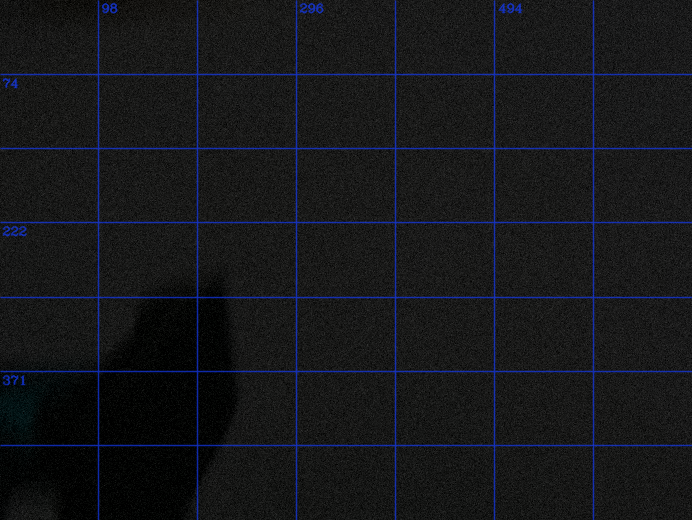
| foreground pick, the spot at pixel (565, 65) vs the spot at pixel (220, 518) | the spot at pixel (220, 518) |
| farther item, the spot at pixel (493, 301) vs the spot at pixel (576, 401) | the spot at pixel (493, 301) |
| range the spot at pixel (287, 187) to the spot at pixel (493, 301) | 9.4 cm |
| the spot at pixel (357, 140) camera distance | 25.5 cm |
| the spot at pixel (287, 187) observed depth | 23.8 cm |
